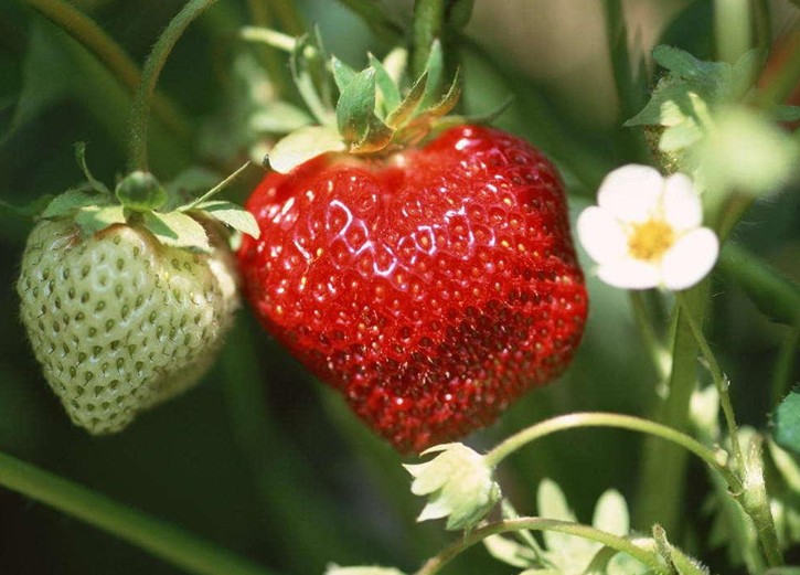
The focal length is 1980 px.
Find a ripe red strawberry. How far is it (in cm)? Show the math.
Position in the image: (420, 278)
Edge pixels: (238, 252), (586, 301)
Apparent span = √((586 - 238)² + (301 - 252)²) = 351 px
True span ≈ 4.7 cm
Depth = focal length · true span / apparent span = 1980 · 4.7 / 351 = 26.5 cm
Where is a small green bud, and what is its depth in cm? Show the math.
Position in the image: (455, 486)
Edge pixels: (423, 454), (488, 513)
Apparent span = √((488 - 423)² + (513 - 454)²) = 88 px
True span ≈ 1.1 cm
Depth = focal length · true span / apparent span = 1980 · 1.1 / 88 = 24.8 cm
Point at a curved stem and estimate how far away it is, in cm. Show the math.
Position in the image: (610, 423)
Edge pixels: (489, 451), (738, 478)
Apparent span = √((738 - 489)² + (478 - 451)²) = 250 px
True span ≈ 3.0 cm
Depth = focal length · true span / apparent span = 1980 · 3.0 / 250 = 23.8 cm
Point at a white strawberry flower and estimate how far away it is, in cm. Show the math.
Position in the image: (648, 231)
Edge pixels: (597, 202), (713, 266)
Apparent span = √((713 - 597)² + (266 - 202)²) = 132 px
True span ≈ 1.6 cm
Depth = focal length · true span / apparent span = 1980 · 1.6 / 132 = 24.0 cm
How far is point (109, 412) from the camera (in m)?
0.264
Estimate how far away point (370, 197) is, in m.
0.260
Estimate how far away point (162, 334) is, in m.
0.259
